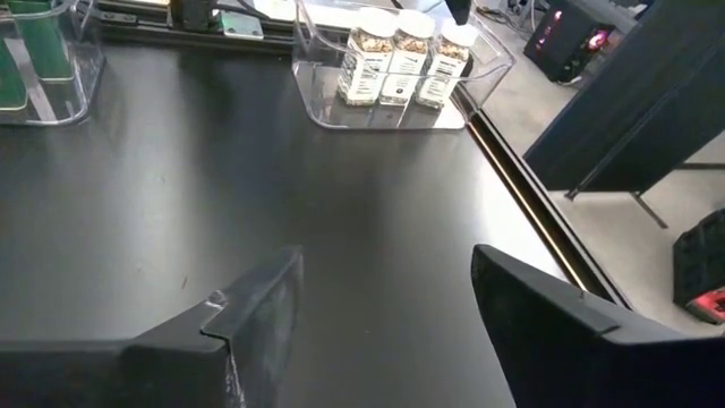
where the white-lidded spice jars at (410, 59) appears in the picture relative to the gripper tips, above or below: above
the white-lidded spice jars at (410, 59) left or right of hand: right
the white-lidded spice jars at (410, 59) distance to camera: 0.450 meters
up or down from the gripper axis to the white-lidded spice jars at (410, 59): up
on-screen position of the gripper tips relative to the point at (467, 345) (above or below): above
